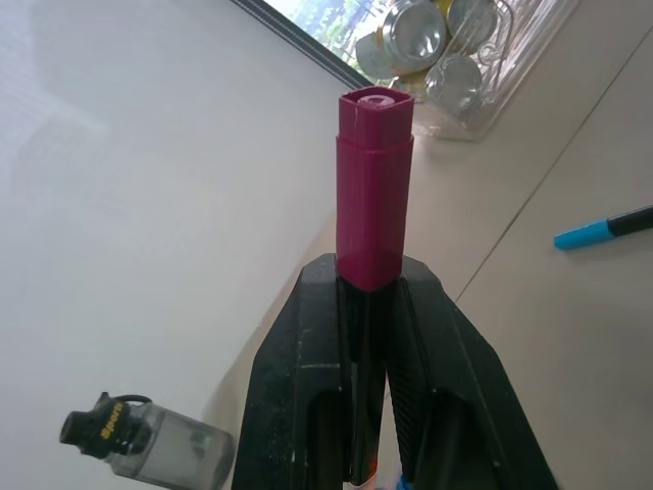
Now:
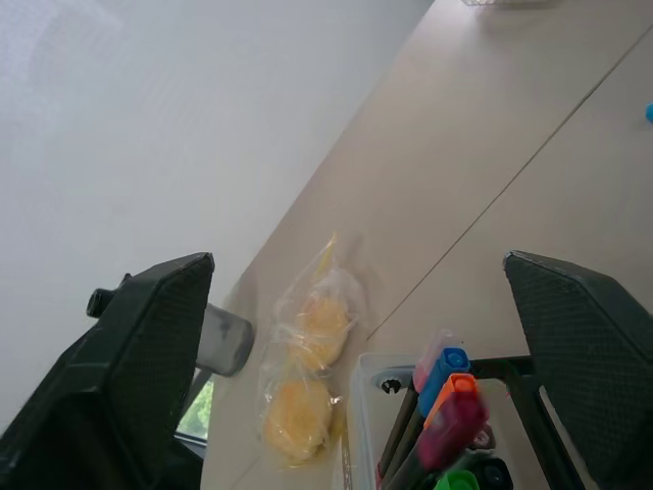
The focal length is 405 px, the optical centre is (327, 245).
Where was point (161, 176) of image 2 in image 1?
[141, 286]
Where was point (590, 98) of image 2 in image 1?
[513, 224]
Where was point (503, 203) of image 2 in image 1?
hidden
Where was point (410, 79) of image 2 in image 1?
hidden
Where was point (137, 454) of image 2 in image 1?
on the gripper
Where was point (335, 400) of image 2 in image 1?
out of view
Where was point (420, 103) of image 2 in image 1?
hidden
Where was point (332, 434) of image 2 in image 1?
out of view
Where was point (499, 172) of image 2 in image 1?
[448, 286]
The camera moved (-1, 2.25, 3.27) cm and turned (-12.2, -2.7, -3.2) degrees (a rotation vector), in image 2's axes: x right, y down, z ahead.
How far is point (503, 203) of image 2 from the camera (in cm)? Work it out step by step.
Same point in image 1: hidden, so can't triangulate
Depth by eye ≈ 27.0 cm
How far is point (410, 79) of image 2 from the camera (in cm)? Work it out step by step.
Same point in image 1: hidden, so can't triangulate
Depth by eye ≈ 51.4 cm
